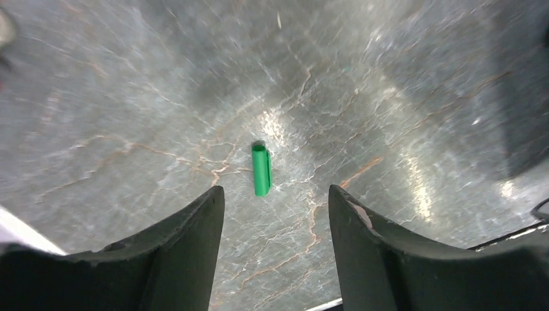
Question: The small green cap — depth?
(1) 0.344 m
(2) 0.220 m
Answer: (2)

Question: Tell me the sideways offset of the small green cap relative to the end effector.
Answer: left: 0.011 m

